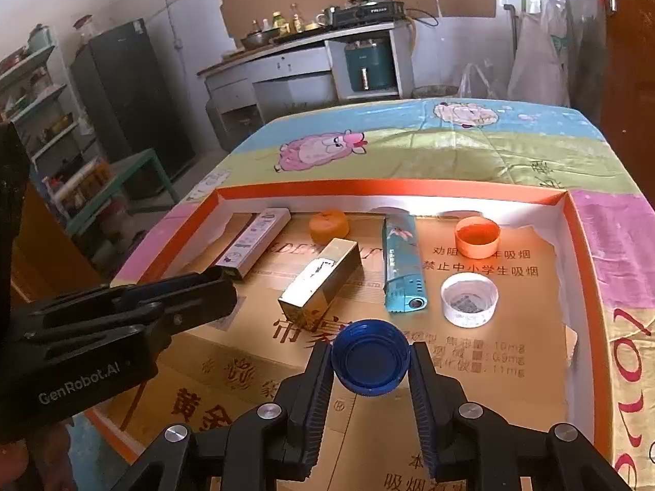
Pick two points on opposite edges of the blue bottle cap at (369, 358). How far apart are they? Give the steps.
True size ≈ 3.0 cm
Opposite edges: (368, 397), (372, 319)
Apparent size = √((372 − 368)² + (397 − 319)²) = 78 px
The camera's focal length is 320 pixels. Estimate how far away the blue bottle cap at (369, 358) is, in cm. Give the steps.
Depth = focal length × true size ÷ apparent size = 320 × 3.0 ÷ 78 = 12.3 cm
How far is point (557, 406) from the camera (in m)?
0.12
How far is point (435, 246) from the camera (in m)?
0.20
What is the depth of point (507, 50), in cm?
134.7
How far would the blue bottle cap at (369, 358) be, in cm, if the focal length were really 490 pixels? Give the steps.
Depth = focal length × true size ÷ apparent size = 490 × 3.0 ÷ 78 = 18.8 cm
